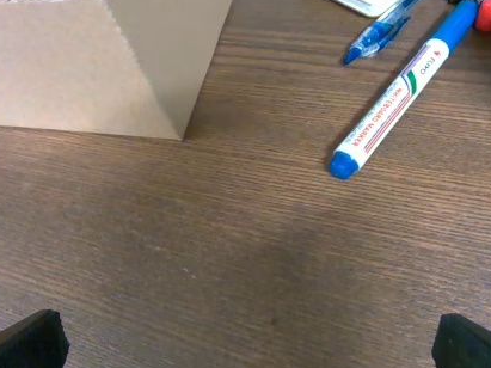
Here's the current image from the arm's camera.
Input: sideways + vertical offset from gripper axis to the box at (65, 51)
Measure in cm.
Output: 8.9 cm to the left, then 5.4 cm up.
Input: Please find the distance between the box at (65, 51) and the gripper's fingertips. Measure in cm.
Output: About 15.9 cm.
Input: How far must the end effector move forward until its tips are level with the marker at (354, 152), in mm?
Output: About 113 mm.
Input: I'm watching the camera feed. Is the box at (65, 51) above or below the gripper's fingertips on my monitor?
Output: Above.
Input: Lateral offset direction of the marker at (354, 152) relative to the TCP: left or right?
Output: Right.
